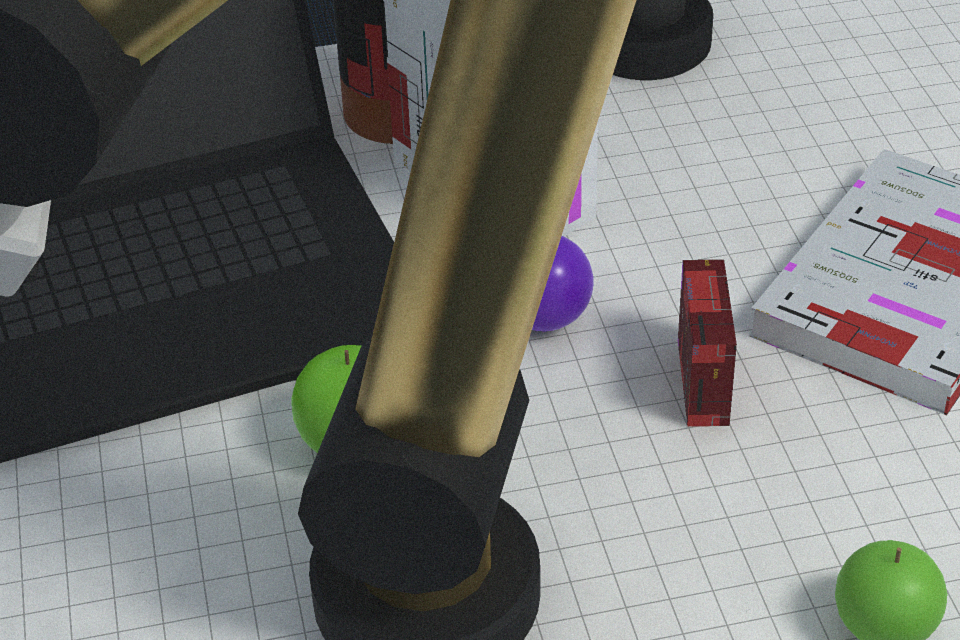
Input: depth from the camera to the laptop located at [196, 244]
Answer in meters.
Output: In camera coordinates, the laptop located at [196, 244] has a depth of 1.31m.
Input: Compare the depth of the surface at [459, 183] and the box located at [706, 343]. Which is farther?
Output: From the camera's viewpoint, the farther of the surface at [459, 183] and the box located at [706, 343] is the box located at [706, 343].
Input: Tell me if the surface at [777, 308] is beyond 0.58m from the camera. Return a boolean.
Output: true
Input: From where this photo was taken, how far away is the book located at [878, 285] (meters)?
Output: Along the camera's viewing axis, the book located at [878, 285] is 1.24m out.
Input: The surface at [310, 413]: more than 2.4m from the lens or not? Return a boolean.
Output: false
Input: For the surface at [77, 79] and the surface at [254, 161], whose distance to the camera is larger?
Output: From the camera's viewpoint, the farther of the surface at [77, 79] and the surface at [254, 161] is the surface at [254, 161].
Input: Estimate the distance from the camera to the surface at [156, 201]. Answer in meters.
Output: The camera sees the surface at [156, 201] at a depth of 1.35m.
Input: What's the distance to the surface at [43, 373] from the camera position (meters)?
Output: The estimated depth of the surface at [43, 373] from the camera is 1.22m.
